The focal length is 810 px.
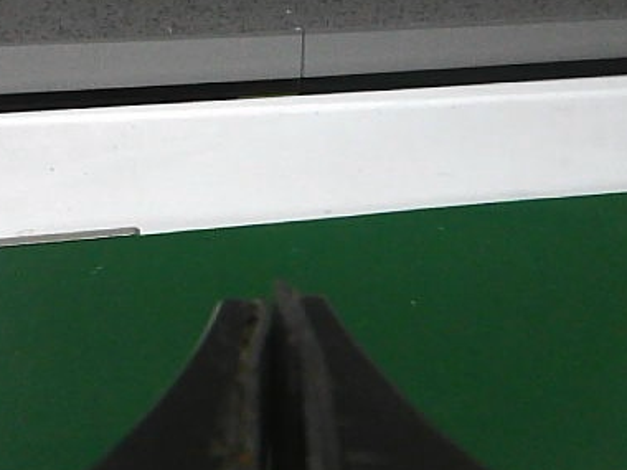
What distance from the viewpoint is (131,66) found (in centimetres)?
54.2

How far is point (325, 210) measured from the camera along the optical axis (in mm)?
497

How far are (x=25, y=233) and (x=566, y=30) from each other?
0.389 meters

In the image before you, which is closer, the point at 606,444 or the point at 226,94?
the point at 606,444

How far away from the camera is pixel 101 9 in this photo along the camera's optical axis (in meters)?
0.500

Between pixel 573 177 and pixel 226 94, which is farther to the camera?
pixel 226 94

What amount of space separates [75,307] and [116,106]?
241 millimetres

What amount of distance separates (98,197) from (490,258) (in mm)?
245

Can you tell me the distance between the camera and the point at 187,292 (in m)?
0.363

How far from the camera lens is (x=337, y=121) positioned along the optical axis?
1.820ft

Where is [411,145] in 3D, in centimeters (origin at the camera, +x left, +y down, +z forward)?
(-6.5, -5.9, 53.9)

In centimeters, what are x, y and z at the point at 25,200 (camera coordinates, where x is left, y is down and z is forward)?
(17.7, -2.1, 49.1)

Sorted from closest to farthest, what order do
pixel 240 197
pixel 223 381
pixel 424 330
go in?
1. pixel 223 381
2. pixel 424 330
3. pixel 240 197

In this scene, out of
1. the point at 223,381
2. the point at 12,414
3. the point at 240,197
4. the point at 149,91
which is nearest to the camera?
the point at 223,381

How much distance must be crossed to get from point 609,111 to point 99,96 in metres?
0.355

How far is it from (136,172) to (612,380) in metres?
0.305

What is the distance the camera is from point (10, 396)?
0.325 meters

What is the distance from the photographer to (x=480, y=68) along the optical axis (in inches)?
23.18

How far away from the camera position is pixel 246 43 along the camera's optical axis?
1.769ft

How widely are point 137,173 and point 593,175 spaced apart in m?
0.290

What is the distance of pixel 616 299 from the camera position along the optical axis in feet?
1.210

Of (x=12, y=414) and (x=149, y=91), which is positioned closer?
(x=12, y=414)

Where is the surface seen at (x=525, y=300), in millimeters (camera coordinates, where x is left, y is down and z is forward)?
(-93, 28, 367)
